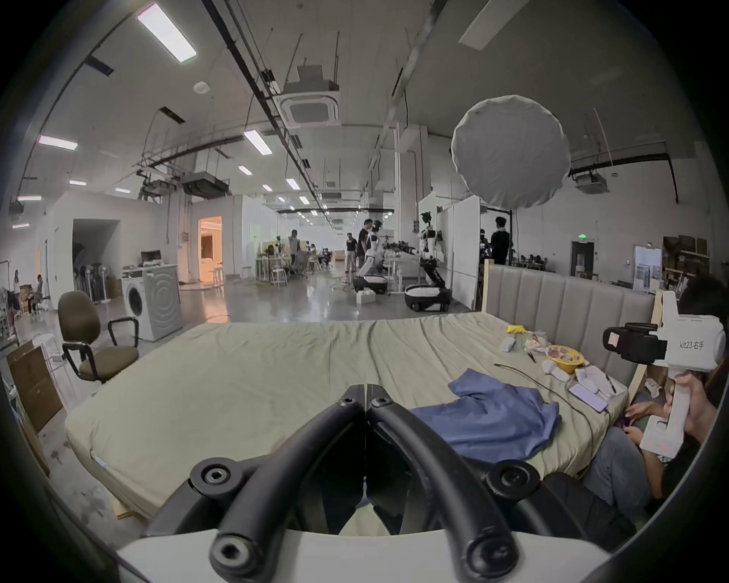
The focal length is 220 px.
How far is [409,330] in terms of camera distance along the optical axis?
112.5cm

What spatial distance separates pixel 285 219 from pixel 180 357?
724.9 cm

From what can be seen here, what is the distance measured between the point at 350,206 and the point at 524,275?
751.2 cm

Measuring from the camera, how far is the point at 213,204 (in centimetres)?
583.6

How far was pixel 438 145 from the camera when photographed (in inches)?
235.41

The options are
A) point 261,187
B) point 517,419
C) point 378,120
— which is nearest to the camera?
point 517,419

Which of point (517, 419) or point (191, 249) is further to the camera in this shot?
point (191, 249)

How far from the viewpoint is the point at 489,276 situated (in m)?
1.334

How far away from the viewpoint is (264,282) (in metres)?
5.909

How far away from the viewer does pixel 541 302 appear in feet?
2.899

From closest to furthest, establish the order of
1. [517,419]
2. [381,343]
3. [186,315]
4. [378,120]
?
[517,419], [381,343], [186,315], [378,120]

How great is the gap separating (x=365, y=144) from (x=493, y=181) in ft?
22.954

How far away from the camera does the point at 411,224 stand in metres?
6.046

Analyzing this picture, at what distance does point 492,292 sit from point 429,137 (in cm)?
710.2

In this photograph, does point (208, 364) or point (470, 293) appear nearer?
point (208, 364)

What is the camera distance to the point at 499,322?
1.180 metres

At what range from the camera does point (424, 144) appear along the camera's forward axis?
5.659m

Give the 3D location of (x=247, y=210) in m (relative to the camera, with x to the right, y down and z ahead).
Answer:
(-3.933, -2.754, 6.242)

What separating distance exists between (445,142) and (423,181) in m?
1.970

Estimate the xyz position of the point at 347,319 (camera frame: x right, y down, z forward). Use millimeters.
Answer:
(-238, 373, 2976)

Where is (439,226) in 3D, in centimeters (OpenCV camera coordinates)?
(159.5, -140.6, 431.4)

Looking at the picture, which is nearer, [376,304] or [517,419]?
[517,419]

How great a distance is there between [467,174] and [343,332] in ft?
4.308
